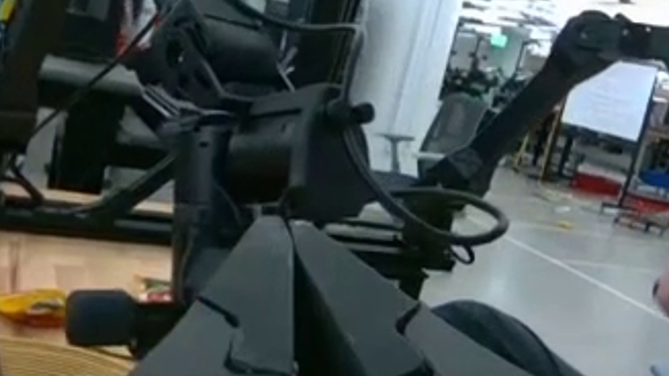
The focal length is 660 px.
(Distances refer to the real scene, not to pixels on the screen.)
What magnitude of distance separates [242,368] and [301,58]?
0.726 metres

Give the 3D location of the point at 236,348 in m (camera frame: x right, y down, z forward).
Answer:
(-0.010, 0.016, 0.065)

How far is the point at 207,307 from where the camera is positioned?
74mm

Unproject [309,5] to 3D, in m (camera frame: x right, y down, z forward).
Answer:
(-0.031, -0.216, 0.772)

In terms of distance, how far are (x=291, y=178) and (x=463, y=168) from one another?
0.486 metres

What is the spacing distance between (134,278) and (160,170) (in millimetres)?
145

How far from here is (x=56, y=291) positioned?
549 millimetres

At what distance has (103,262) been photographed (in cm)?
65.0

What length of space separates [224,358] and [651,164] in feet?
20.314

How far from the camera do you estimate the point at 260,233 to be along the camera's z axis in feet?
0.327

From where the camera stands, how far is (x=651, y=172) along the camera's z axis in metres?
5.719

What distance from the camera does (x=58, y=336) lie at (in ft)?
1.607

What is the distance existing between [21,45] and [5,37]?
0.073 feet

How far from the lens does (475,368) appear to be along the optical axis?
0.066 m

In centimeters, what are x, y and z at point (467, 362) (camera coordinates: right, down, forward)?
(1.2, 1.6, 6.7)

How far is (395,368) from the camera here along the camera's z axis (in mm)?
65

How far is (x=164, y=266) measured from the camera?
687 mm

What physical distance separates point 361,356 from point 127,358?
42.6 cm
